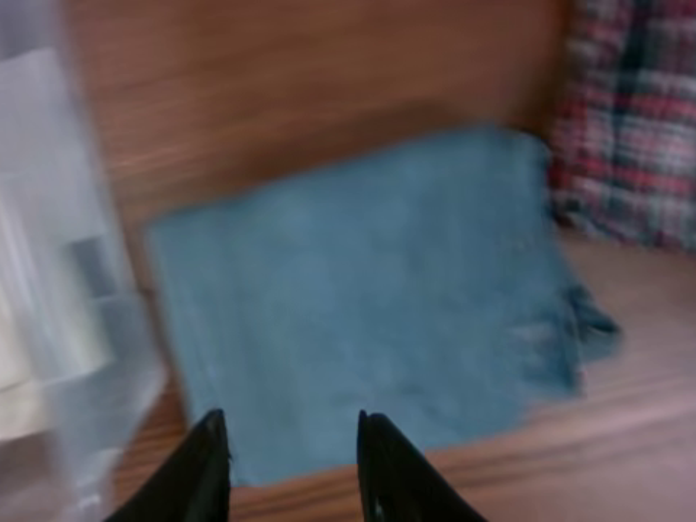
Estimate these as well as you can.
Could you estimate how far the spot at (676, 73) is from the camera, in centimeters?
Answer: 27.3cm
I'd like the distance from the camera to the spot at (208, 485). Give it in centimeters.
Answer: 7.1cm
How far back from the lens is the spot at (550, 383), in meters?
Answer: 0.280m
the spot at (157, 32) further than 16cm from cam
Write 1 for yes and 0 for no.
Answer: 1
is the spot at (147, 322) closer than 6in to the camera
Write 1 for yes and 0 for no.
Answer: 0
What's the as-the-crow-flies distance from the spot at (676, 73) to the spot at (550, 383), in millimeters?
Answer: 185mm
